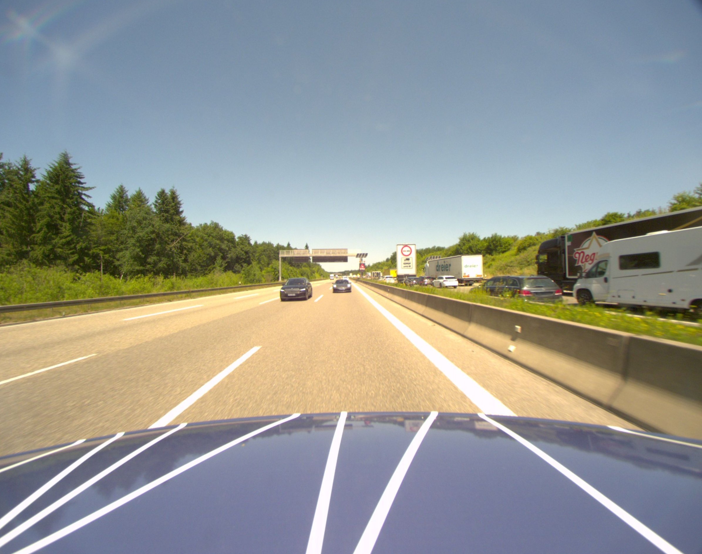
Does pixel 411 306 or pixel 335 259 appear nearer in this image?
pixel 411 306

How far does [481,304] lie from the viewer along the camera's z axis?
25.1 ft

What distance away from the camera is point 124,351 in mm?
6513

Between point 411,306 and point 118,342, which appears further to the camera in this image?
point 411,306

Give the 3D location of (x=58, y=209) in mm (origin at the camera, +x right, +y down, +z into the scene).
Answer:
(-46731, -10816, 41654)

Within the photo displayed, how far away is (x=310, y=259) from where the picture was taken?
69.7 metres

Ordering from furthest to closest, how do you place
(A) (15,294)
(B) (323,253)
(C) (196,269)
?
(C) (196,269)
(B) (323,253)
(A) (15,294)

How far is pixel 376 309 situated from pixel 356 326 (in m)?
4.52

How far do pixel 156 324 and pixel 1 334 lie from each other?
4.89 metres

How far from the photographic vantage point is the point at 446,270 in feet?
128

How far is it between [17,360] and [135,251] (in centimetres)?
5828

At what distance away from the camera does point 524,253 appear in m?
45.0

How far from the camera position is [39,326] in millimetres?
10822

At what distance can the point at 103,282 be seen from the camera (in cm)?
2203

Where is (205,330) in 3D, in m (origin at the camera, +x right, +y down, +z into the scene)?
(-4.96, 1.83, 8.96)

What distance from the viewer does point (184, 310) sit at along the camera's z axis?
49.6 ft

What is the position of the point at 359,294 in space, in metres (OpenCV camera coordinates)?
(0.73, 1.57, 23.50)

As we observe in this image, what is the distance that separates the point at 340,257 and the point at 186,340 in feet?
196

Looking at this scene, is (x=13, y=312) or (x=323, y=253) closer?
(x=13, y=312)

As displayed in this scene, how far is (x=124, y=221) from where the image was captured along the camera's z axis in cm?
6156

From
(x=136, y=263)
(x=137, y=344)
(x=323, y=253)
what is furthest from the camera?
(x=323, y=253)

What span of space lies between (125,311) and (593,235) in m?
27.8

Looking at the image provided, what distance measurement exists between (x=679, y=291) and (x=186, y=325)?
54.1ft
